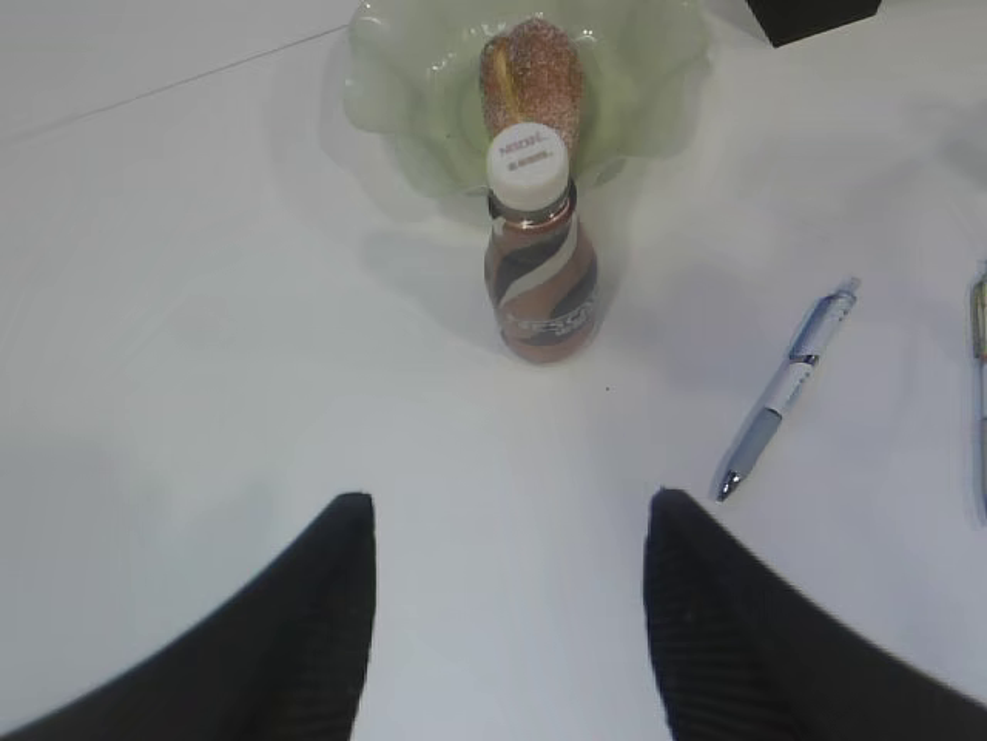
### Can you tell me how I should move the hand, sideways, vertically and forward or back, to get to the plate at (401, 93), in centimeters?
Should be 6.5 centimetres to the left, 4.8 centimetres up and 41.2 centimetres forward.

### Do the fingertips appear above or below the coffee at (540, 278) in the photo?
In the photo, the fingertips are below the coffee at (540, 278).

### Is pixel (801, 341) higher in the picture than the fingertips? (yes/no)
Yes.

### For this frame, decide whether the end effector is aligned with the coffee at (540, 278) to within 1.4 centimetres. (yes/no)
no

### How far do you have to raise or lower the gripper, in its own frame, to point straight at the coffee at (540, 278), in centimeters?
In the tool frame, the vertical correction needed to align with the coffee at (540, 278) is 2.3 centimetres down.

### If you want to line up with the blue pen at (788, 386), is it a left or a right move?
It's right for the blue pen at (788, 386).

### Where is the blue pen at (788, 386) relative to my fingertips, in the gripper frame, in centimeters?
The TCP reaches the blue pen at (788, 386) after a tool-frame translation of 15.2 centimetres to the right, 9.3 centimetres down and 27.1 centimetres forward.

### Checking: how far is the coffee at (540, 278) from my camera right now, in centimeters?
Roughly 34.5 centimetres.

